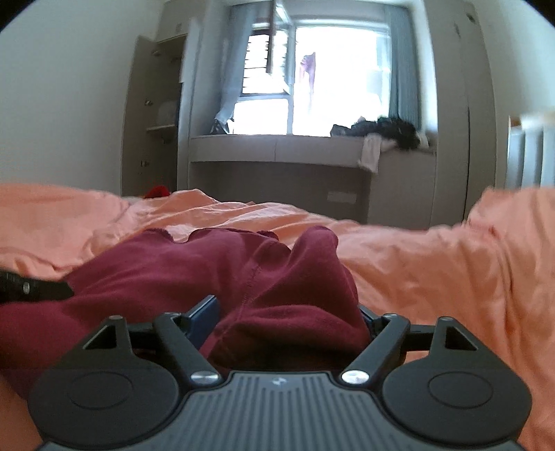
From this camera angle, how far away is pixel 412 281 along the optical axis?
26.0 cm

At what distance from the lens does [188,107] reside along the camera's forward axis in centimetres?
161.0

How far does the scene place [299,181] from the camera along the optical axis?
2.185 metres

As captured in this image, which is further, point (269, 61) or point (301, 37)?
point (301, 37)

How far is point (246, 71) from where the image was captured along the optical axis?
2115 millimetres

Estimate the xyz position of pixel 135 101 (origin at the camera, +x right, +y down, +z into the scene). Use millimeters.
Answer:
(-1194, -1173, 1642)

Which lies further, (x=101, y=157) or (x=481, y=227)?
(x=101, y=157)

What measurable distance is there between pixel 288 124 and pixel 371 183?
1.071 meters

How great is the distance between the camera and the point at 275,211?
0.642 metres

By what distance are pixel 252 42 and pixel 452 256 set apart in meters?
2.703

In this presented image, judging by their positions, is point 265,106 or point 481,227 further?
point 265,106

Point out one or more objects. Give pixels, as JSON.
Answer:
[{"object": "garment", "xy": [194, 264]}, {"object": "grey window bench", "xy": [278, 149]}]

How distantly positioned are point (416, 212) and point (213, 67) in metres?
2.016

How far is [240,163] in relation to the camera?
87.65 inches

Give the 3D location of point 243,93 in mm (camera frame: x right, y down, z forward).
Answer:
(-357, -1445, 2179)

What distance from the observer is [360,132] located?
157.5cm

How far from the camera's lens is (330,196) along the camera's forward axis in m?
2.167

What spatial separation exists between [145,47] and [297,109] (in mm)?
1561
